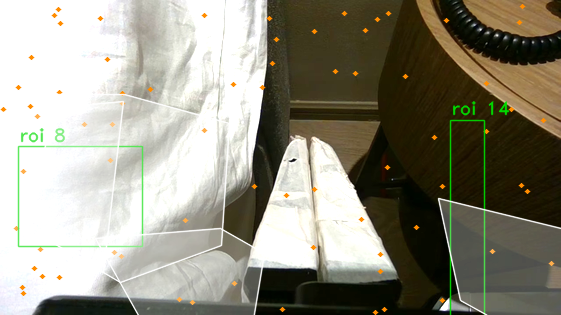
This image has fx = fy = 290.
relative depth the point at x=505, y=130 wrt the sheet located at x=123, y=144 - 4.1 cm
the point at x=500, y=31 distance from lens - 20.9 cm
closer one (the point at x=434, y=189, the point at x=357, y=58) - the point at x=434, y=189
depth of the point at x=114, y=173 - 14.9 cm
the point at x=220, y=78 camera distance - 22.6 cm
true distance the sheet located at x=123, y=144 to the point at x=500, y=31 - 26.9 cm
